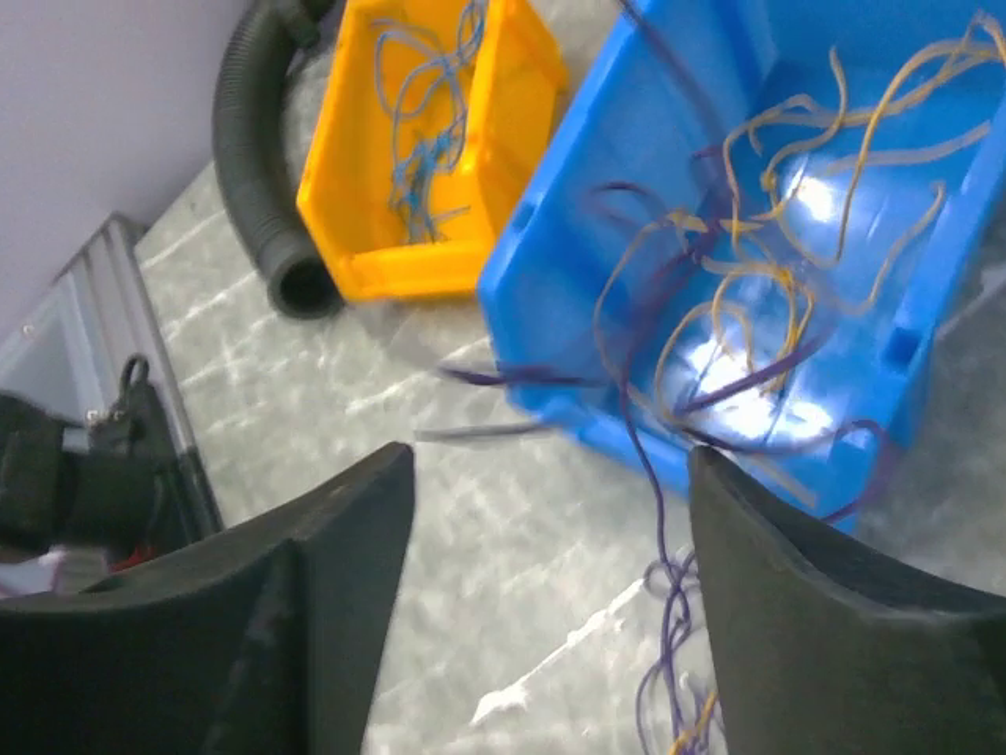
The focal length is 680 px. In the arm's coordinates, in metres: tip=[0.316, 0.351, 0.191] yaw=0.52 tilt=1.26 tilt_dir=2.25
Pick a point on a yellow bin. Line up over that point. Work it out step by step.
Yellow bin: pixel (514, 82)
Spot straight below the gripper: (747, 544)
Error right in the picture: about -0.086 m
Error up in the picture: about 0.235 m
Picture right, in the arm's axes = (cos(yaw), sin(yaw)) = (cos(0.52), sin(0.52)) = (0.868, 0.497)
Picture up, in the arm's axes = (-sin(yaw), cos(yaw)) = (-0.497, 0.868)
Move = error right * picture right + error up * picture up = -0.086 * (0.868, 0.497) + 0.235 * (-0.497, 0.868) = (-0.191, 0.161) m
New position = tip + move = (0.316, 0.351) + (-0.191, 0.161) = (0.125, 0.512) m
Length of the move = sqrt((-0.191)^2 + 0.161^2) = 0.250 m
Lined up already (within 0.02 m)? 0.250 >= 0.02, so no
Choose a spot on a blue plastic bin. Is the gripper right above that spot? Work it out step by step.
Blue plastic bin: pixel (750, 46)
Spot straight below the gripper: (747, 544)
Error right in the picture: about 0.031 m
Error up in the picture: about 0.231 m
Picture right, in the arm's axes = (cos(yaw), sin(yaw)) = (cos(0.52), sin(0.52)) = (0.868, 0.497)
Picture up, in the arm's axes = (-sin(yaw), cos(yaw)) = (-0.497, 0.868)
Move = error right * picture right + error up * picture up = 0.031 * (0.868, 0.497) + 0.231 * (-0.497, 0.868) = (-0.088, 0.216) m
New position = tip + move = (0.316, 0.351) + (-0.088, 0.216) = (0.228, 0.567) m
Length of the move = sqrt((-0.088)^2 + 0.216^2) = 0.233 m
Lined up (within 0.02 m)? 0.233 >= 0.02, so no
